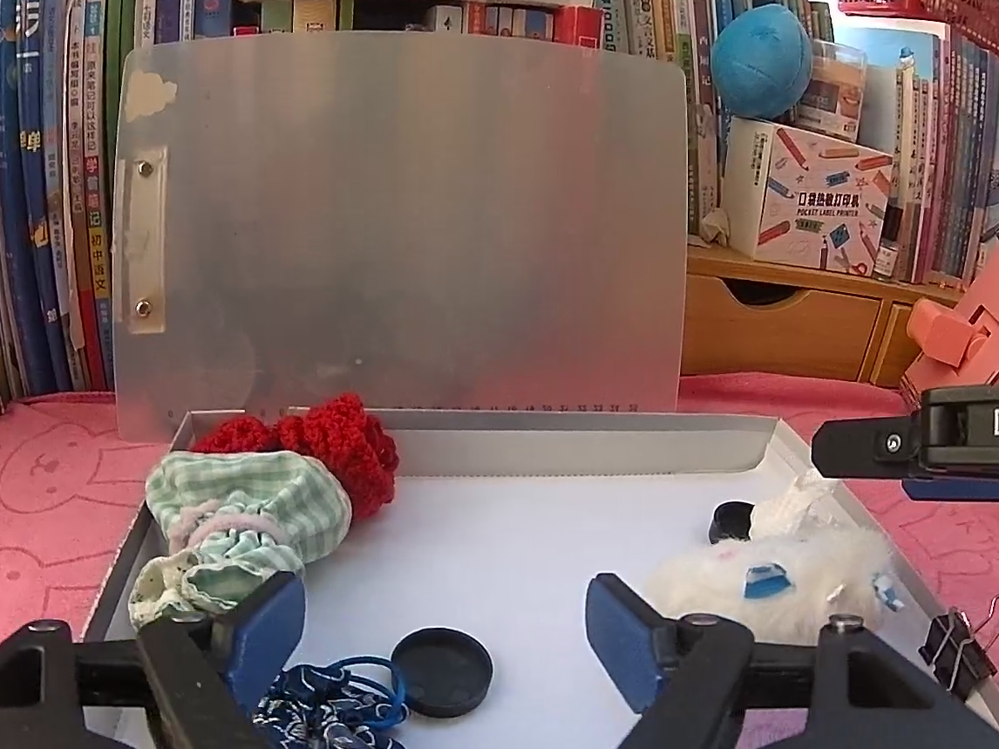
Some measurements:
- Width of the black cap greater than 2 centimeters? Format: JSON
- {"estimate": true}
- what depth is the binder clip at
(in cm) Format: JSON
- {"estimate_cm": 17.1}
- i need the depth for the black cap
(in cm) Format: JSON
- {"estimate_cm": 20.3}
